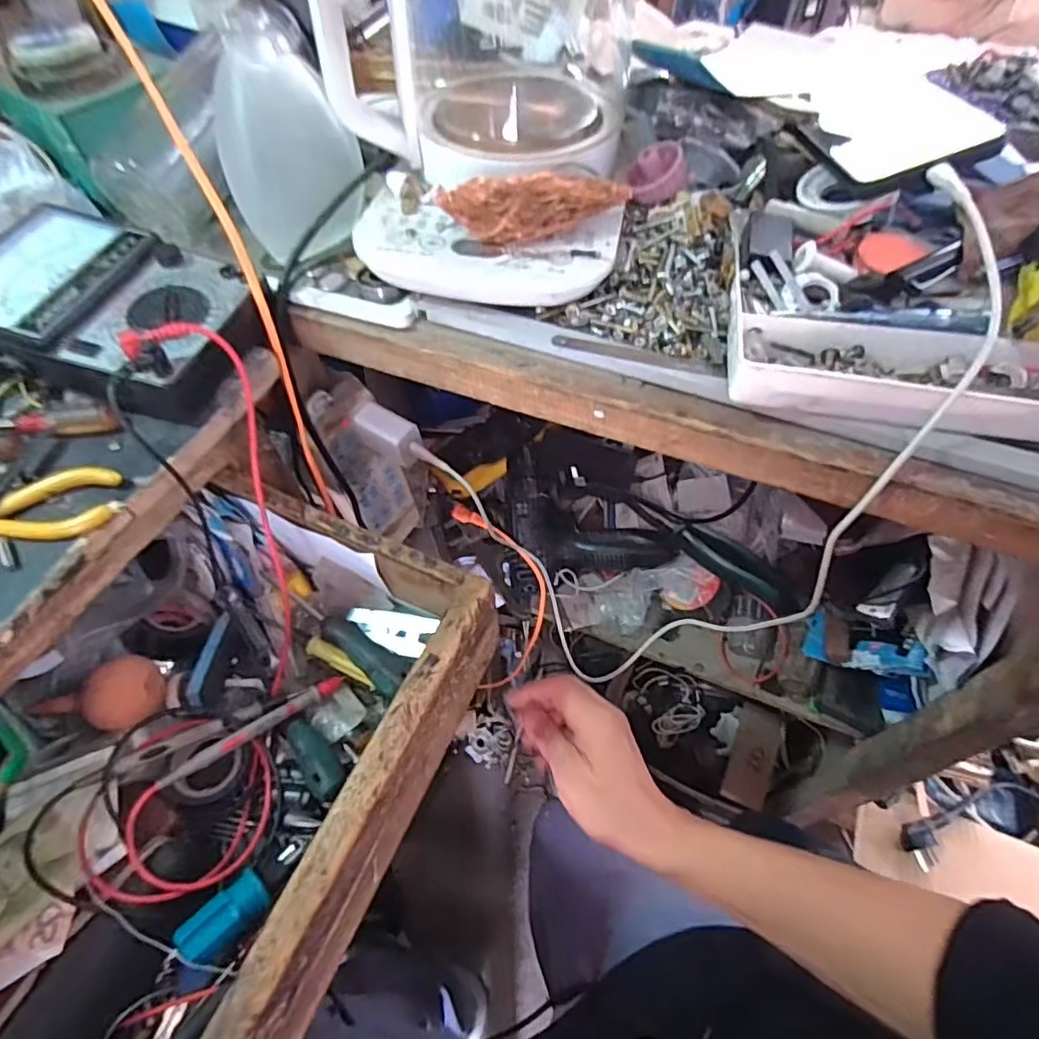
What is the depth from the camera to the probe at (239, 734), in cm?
41.1
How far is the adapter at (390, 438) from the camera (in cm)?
52.2
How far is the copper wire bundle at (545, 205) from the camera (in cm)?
36.3
